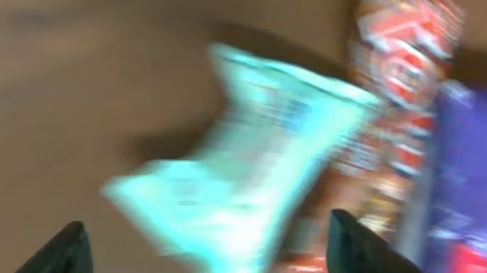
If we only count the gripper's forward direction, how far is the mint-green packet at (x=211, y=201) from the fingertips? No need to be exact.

0.10 m

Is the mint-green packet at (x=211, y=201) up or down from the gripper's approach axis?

down

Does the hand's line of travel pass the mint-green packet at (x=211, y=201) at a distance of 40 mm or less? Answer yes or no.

no

